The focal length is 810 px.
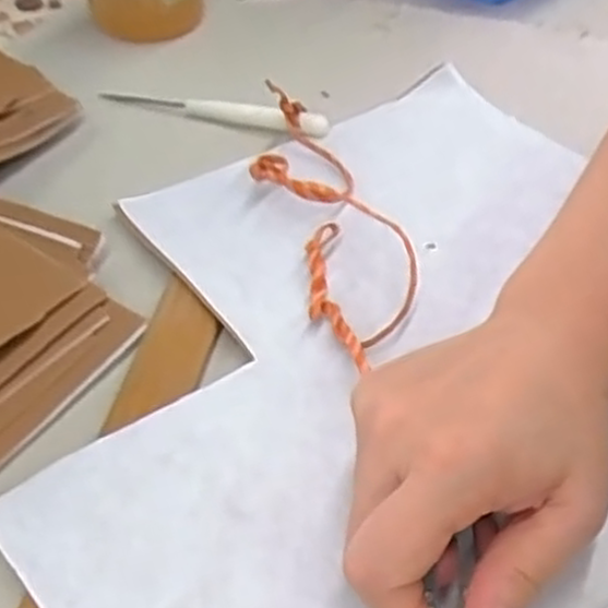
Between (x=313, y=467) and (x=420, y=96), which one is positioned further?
(x=420, y=96)

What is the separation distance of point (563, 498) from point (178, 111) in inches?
13.04

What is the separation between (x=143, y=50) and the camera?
1.756ft

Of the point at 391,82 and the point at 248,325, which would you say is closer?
the point at 248,325

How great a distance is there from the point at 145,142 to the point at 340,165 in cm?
11.4

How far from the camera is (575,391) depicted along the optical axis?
242 millimetres

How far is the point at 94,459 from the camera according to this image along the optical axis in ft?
0.991

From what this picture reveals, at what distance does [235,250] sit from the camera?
1.264 feet

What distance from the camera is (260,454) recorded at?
0.301m

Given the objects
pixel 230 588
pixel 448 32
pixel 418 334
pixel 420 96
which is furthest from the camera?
pixel 448 32

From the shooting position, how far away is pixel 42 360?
0.334 m

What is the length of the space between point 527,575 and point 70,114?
355 mm

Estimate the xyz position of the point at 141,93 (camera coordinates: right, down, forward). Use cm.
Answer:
(-8.5, -11.3, 49.3)

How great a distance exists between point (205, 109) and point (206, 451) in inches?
9.17

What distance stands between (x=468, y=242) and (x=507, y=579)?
0.189m

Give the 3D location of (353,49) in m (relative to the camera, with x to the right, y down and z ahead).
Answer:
(0.034, -0.155, 0.530)

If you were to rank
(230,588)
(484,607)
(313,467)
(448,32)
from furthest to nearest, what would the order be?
(448,32), (313,467), (230,588), (484,607)

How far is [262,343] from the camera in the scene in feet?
1.121

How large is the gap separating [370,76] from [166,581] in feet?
1.140

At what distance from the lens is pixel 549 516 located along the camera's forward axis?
0.739ft

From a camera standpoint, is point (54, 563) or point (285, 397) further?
point (285, 397)

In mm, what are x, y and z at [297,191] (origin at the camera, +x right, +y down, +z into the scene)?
(-1, -51, 399)

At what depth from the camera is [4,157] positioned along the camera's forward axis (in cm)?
43.9
